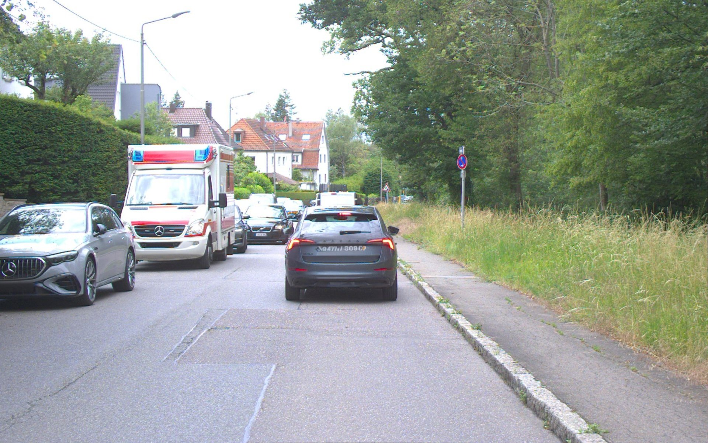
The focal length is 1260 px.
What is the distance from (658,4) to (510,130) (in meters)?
17.1

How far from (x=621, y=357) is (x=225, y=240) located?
18.2 meters

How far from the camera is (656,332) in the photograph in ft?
39.8

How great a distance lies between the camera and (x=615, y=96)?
2743 centimetres

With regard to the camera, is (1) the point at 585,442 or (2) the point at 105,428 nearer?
(1) the point at 585,442

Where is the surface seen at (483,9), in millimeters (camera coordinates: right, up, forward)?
(4264, 6659, 40796)

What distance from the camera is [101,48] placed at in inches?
2552

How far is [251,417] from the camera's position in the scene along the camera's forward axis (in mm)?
8912

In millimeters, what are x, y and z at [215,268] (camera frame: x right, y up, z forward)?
(-2990, -1129, 27751)

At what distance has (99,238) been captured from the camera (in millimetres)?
18778

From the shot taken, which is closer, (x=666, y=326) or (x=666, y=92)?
(x=666, y=326)

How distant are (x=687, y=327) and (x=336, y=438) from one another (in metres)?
4.48

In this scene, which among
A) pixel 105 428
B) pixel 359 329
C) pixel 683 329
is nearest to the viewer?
pixel 105 428

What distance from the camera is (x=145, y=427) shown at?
28.1 feet

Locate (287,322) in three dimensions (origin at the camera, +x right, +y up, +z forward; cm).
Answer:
(-82, -132, 1594)

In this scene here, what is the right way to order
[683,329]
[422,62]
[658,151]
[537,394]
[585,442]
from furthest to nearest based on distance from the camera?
[422,62]
[658,151]
[683,329]
[537,394]
[585,442]

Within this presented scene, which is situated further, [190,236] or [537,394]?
[190,236]

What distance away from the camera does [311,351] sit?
1286 centimetres

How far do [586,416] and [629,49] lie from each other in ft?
59.0

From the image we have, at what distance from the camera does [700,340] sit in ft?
35.3

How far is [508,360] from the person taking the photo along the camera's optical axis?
37.7ft

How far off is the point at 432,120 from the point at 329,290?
123 ft

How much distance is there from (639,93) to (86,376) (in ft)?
65.4
